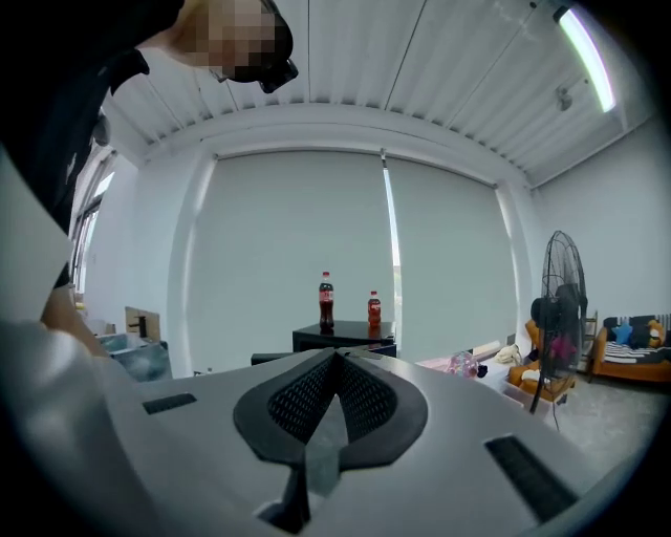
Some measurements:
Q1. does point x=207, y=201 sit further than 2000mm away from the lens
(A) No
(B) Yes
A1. (A)

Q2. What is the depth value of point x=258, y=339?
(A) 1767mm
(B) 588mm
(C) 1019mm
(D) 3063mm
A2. (C)

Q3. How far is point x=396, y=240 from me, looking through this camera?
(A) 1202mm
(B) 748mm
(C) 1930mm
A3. (A)

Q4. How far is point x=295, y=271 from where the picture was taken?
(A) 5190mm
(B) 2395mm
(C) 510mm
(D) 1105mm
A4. (D)

